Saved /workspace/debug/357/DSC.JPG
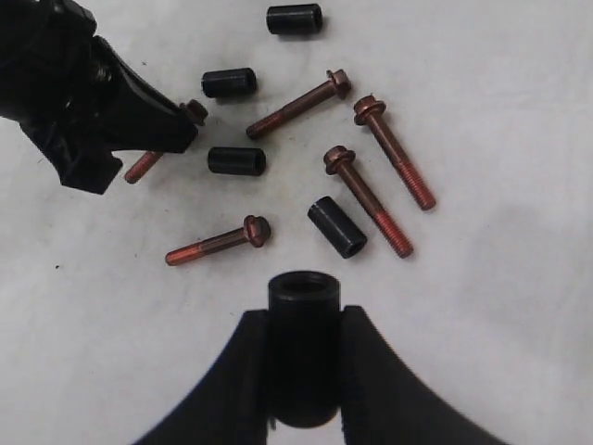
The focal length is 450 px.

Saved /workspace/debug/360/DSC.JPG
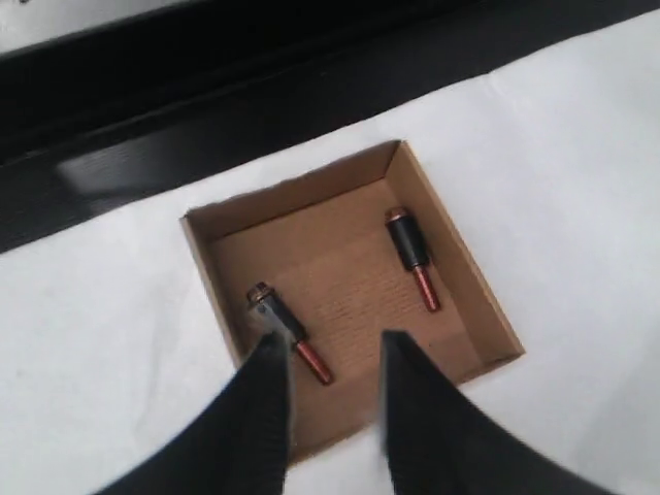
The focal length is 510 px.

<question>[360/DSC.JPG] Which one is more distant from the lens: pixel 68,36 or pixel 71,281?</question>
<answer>pixel 68,36</answer>
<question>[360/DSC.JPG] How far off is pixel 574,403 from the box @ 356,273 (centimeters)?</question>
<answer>15.7 cm</answer>
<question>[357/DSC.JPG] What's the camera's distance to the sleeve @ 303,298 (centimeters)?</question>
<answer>10.1 cm</answer>
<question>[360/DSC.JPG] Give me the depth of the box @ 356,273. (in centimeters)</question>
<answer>33.7 cm</answer>
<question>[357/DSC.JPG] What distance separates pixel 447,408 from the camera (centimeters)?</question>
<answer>7.4 cm</answer>
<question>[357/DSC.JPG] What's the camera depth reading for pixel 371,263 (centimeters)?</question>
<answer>25.8 cm</answer>
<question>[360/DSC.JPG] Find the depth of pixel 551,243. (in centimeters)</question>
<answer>35.3 cm</answer>
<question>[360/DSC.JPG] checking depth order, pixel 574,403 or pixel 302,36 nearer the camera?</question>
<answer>pixel 574,403</answer>
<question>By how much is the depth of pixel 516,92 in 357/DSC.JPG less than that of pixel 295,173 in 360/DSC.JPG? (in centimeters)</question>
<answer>10.3 cm</answer>
